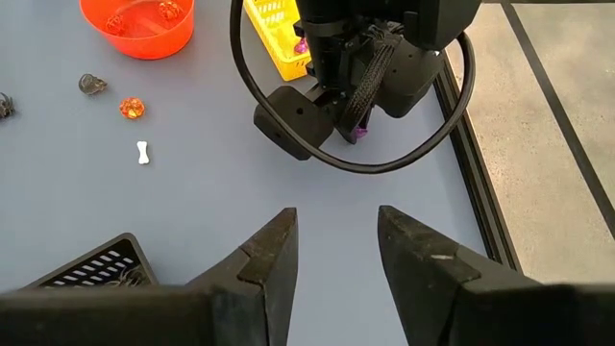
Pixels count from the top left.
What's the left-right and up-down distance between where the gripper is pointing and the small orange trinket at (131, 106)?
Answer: left 198 mm; up 4 mm
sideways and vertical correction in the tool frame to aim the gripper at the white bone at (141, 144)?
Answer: left 182 mm; down 33 mm
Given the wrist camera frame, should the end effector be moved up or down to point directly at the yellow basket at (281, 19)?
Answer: up
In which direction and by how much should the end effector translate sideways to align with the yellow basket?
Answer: left 42 mm
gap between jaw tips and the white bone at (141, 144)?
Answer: around 288 mm
